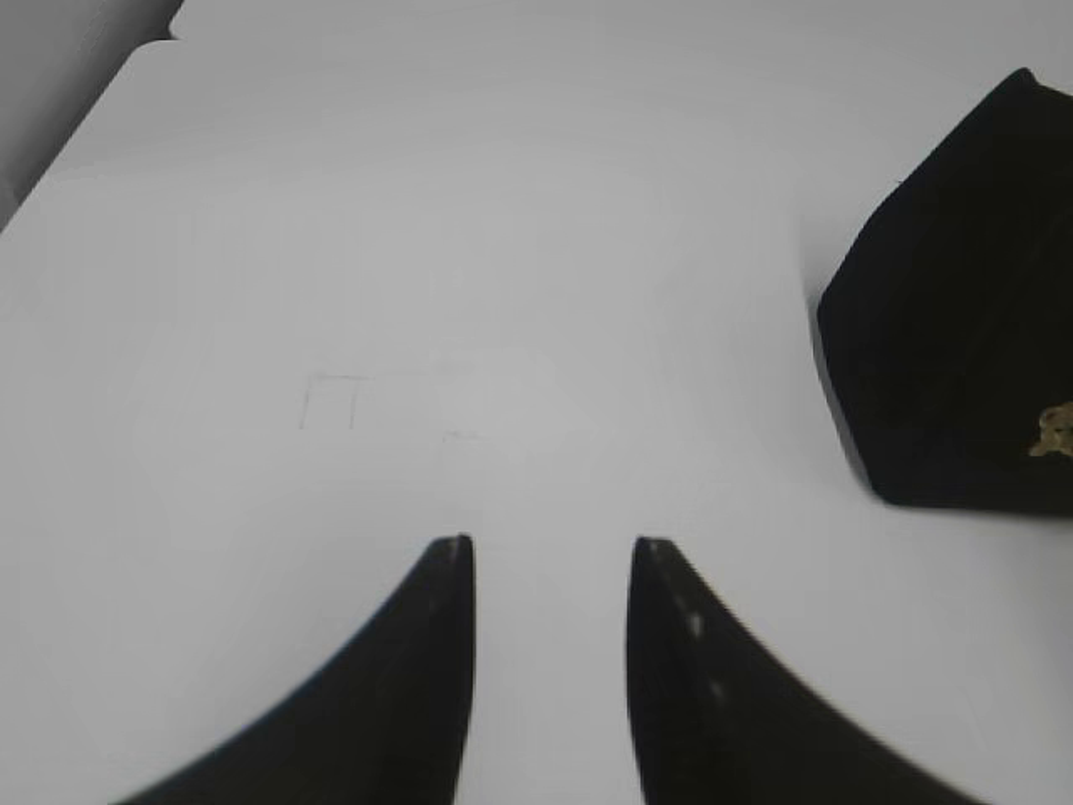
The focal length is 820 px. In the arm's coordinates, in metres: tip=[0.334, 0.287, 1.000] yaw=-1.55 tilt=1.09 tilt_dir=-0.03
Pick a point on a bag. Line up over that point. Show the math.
Bag: at (956, 321)
Spot straight below the gripper: below the picture
Offset right in the picture ~ 0.202 m
Offset up in the picture ~ 0.222 m
Picture right, in the arm's axes = (cos(yaw), sin(yaw)) = (cos(-1.55), sin(-1.55)) = (0.021, -1.000)
Picture up, in the arm's axes = (-sin(yaw), cos(yaw)) = (1.000, 0.021)
Move = offset right * picture right + offset up * picture up = 0.202 * (0.021, -1.000) + 0.222 * (1.000, 0.021) = (0.226, -0.197) m
Goal = tip + move = (0.334, 0.287) + (0.226, -0.197) = (0.560, 0.090) m
Distance to move = sqrt(0.226**2 + (-0.197)**2) = 0.300 m
Lined up before the move (within 0.02 m)? 0.300 >= 0.02, so no
